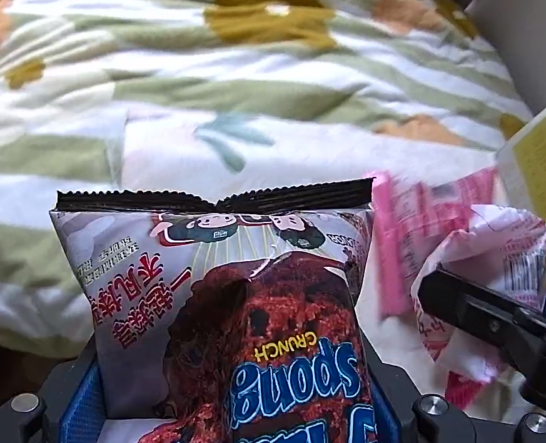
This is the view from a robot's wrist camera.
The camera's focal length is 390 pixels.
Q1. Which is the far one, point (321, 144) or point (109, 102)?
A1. point (109, 102)

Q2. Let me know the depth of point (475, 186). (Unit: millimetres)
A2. 281

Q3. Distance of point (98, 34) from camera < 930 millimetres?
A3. Yes

